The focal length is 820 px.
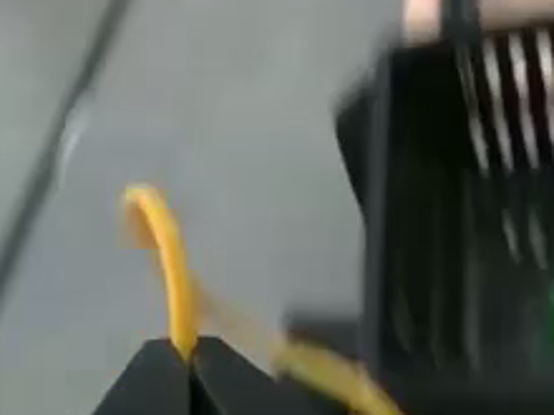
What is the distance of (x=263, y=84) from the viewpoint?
1.912 meters

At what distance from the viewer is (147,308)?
156.8cm

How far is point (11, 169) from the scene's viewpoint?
79.31 inches

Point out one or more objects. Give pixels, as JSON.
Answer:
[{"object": "yellow rubber band", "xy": [169, 257]}, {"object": "strand", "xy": [358, 406]}]

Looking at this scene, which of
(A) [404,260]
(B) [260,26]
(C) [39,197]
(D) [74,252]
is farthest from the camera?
(B) [260,26]

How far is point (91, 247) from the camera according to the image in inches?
68.03

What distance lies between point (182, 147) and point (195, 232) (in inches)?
10.86

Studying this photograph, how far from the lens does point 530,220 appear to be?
25.3 cm

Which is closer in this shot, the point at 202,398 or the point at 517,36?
the point at 202,398

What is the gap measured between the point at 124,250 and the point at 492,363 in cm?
151.4

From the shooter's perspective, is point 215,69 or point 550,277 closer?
point 550,277

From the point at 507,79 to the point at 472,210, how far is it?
3.9 centimetres

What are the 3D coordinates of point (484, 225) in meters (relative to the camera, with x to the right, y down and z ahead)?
(0.059, 0.005, 0.256)

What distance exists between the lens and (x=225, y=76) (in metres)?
1.982

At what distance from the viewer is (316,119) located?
1776 millimetres

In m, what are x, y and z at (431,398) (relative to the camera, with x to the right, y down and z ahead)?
(0.030, 0.038, 0.171)

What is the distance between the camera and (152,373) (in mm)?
91

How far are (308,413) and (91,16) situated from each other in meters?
2.441
